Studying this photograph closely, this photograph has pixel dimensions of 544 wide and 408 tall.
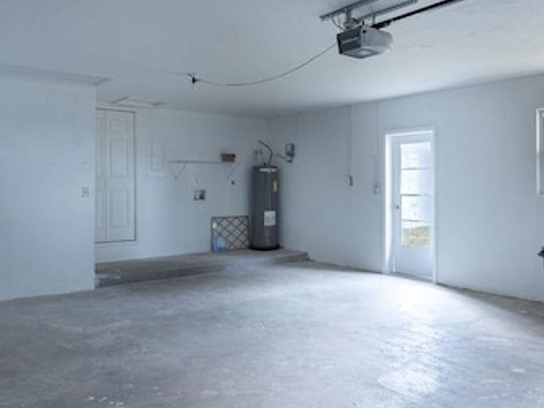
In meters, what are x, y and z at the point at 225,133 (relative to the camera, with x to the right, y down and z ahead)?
(-0.82, -1.29, 8.93)

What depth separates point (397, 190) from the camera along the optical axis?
7.09 metres

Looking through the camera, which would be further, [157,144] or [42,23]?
[157,144]

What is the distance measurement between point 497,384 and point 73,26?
410 cm

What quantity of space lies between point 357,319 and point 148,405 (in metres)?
2.39

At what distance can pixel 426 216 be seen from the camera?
6.68 m

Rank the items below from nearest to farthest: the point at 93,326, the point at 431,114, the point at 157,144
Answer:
the point at 93,326, the point at 431,114, the point at 157,144

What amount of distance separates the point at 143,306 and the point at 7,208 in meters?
1.98

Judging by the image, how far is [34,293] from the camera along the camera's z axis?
6022mm

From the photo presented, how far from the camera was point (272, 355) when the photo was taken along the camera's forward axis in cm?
389

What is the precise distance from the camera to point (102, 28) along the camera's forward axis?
157 inches

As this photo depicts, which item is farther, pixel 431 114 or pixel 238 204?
pixel 238 204

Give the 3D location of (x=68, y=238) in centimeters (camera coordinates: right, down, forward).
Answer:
(-249, 42, 624)

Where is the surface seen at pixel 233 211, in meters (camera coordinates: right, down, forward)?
(-0.68, 0.12, 9.11)

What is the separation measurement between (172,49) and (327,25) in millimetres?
1571

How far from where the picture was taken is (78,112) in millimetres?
6265

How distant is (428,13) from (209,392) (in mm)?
3024

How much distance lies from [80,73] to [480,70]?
4416 millimetres

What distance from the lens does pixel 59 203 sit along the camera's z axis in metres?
6.16

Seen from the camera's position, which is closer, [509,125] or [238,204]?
[509,125]

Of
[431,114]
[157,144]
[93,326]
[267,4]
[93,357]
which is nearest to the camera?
[267,4]

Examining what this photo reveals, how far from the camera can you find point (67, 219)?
6222 millimetres

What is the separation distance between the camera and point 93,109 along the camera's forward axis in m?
6.38
